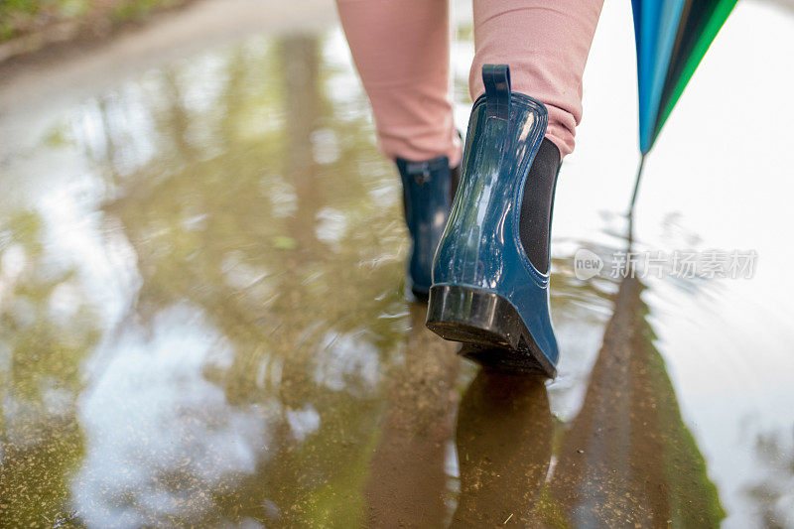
the blue rubber boot @ x=492, y=240 depth value: 629 mm
z offset the spot at x=403, y=286 from the spot at x=537, y=242: 253 mm
the boot pull tab loop @ x=497, y=90 observed depth: 613 mm
range to the spot at x=331, y=275: 940 mm
distance from camera to the spot at x=89, y=396: 785 mm
the spot at x=403, y=286 → the blue rubber boot @ x=492, y=240 length: 294 mm
